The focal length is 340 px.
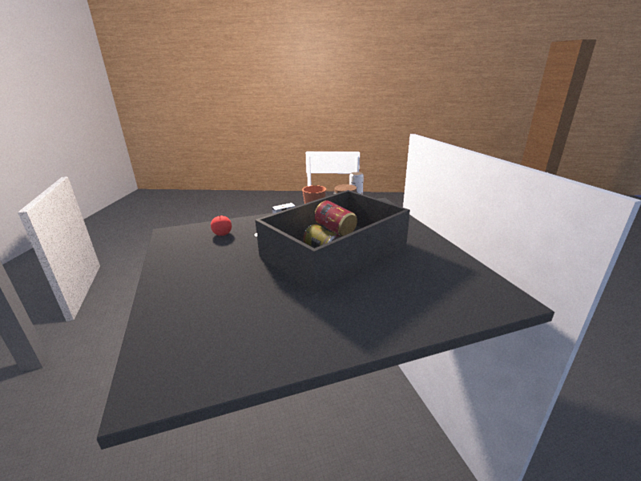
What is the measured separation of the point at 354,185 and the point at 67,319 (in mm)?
2102

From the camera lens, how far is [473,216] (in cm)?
112.3

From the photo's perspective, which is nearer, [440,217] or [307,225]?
[307,225]

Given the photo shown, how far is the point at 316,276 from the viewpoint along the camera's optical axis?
2.757 feet

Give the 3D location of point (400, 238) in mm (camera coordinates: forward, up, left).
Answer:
(1041, 6, -243)

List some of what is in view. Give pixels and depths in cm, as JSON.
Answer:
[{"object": "can", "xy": [336, 218], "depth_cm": 95.2}]

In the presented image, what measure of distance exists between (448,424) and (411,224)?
0.907 m

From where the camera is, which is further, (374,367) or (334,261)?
(334,261)

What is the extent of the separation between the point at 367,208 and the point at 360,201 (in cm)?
3.6

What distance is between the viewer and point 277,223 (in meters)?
1.025

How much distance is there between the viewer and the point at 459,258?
0.998 meters

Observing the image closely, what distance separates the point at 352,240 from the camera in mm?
888

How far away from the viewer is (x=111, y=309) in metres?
2.317

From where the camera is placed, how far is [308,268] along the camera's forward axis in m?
0.844

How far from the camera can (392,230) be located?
0.997 m

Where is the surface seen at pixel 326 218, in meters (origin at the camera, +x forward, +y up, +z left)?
(0.975, 0.063, -0.017)

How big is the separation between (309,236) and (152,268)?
1.509ft

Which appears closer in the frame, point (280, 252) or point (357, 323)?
point (357, 323)
